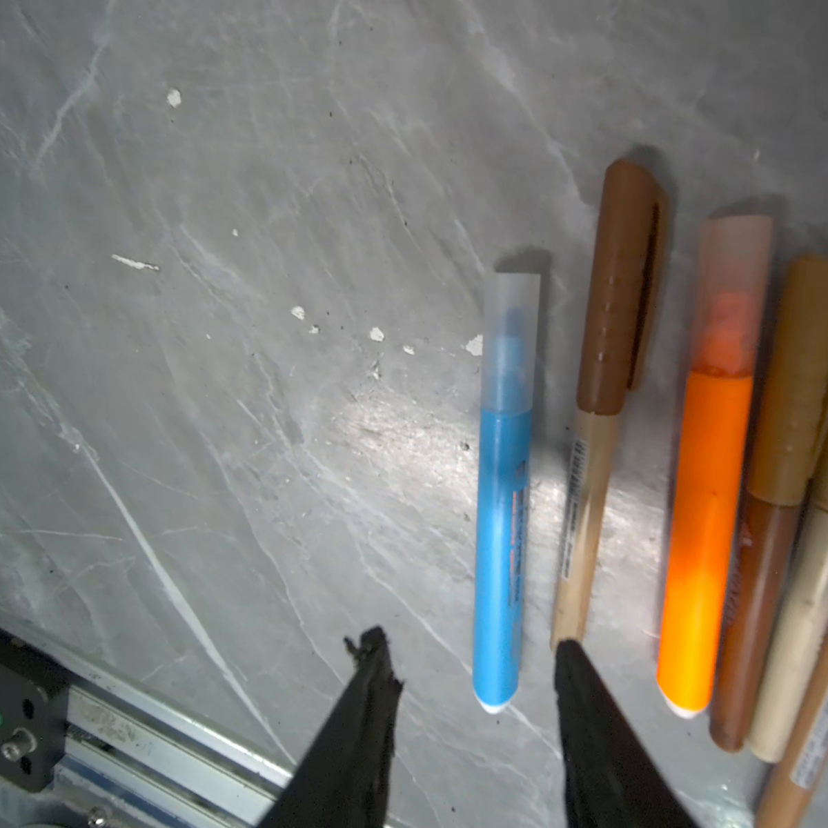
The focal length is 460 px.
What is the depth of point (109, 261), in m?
0.16
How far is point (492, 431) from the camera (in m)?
0.13
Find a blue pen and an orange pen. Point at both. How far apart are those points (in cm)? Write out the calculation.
Blue pen: pixel (512, 288), depth ≈ 12.7 cm
Orange pen: pixel (733, 239), depth ≈ 11.5 cm
Difference across the image ≈ 5.4 cm
Depth difference = 12.7 − 11.5 = 1.2 cm
Distance = √(difference across the image² + depth difference²) = √(5.4² + 1.2²) = 5.5 cm
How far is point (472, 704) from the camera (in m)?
0.17
